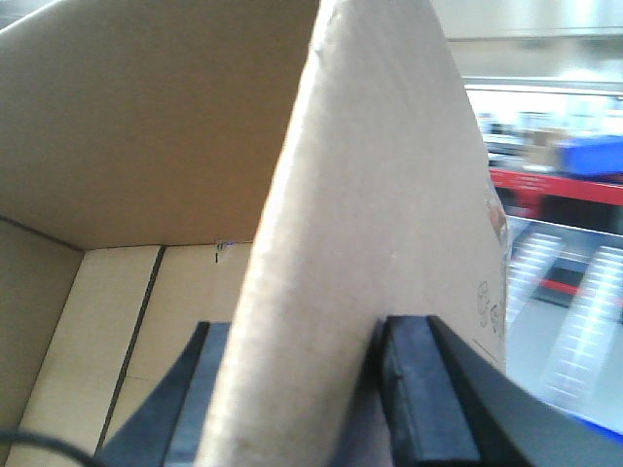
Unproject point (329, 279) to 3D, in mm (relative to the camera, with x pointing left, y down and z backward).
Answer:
(-3, 12, -92)

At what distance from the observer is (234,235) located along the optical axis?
39.1cm

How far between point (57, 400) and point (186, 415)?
1.326 ft

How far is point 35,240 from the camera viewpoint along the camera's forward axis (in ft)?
1.440

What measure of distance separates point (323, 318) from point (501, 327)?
19.8 centimetres

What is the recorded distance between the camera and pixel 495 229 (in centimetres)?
23.7

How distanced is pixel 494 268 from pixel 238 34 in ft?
0.516

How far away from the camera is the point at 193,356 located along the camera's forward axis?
9.0cm

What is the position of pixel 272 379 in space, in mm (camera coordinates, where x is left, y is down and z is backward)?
(6, 26, -76)

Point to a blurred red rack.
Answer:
[560, 184]

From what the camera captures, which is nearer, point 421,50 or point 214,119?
point 421,50

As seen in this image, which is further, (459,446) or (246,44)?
(246,44)

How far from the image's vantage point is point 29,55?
0.232 m

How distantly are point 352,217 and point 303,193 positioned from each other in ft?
0.056

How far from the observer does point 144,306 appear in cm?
41.7

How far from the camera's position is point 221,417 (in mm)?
70

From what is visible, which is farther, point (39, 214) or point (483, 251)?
point (39, 214)

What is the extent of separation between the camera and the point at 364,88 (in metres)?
0.112
